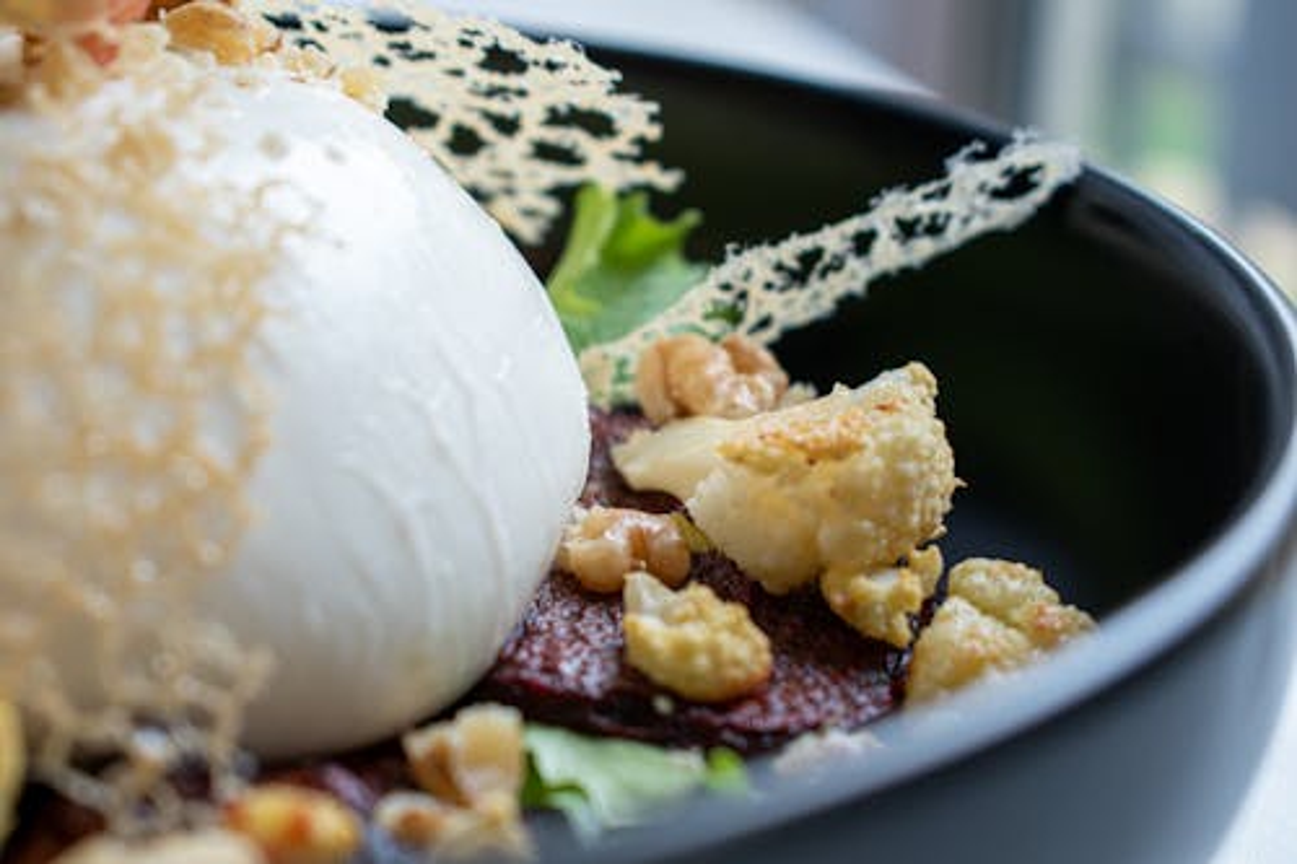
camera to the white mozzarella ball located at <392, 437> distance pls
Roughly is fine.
Around 28 centimetres

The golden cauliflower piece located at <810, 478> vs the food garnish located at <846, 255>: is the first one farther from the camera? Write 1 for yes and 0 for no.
0

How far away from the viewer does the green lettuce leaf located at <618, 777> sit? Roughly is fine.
Around 28 centimetres

